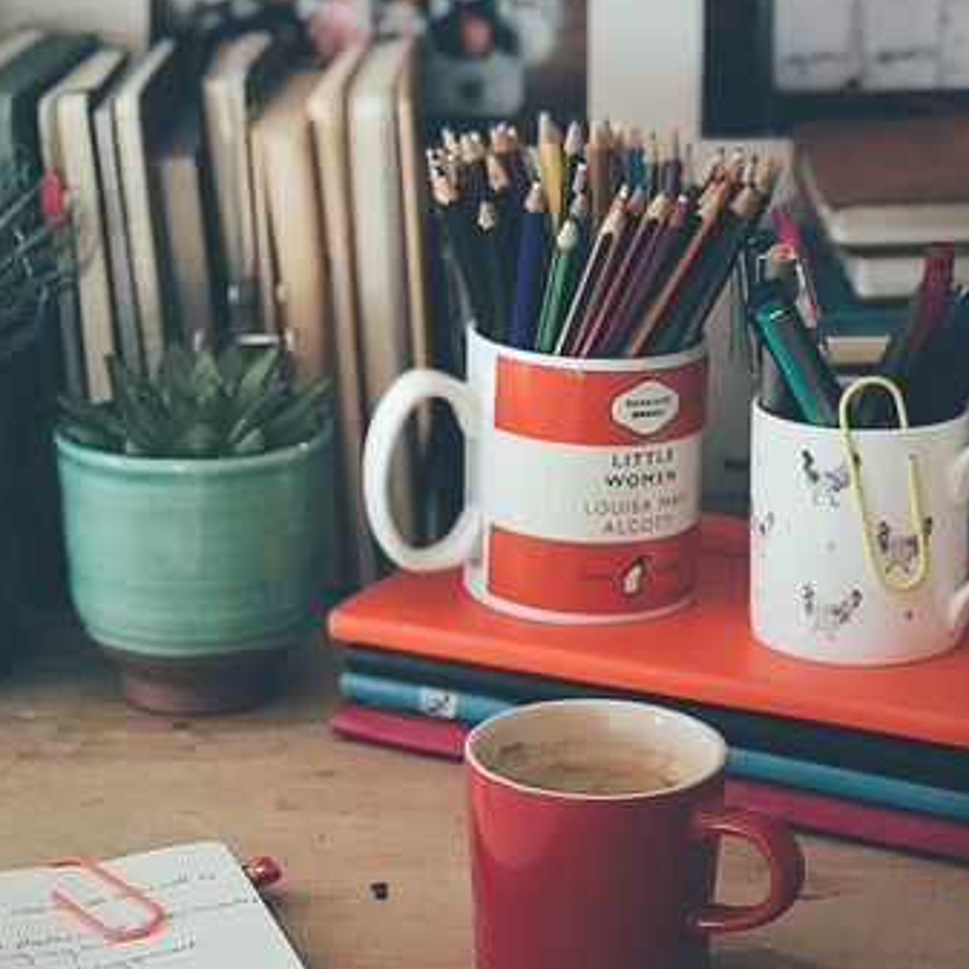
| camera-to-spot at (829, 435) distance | 1.22 m |
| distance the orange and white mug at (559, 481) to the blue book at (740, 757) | 0.12 m |
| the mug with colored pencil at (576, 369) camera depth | 1.27 m |
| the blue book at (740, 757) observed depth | 1.22 m |
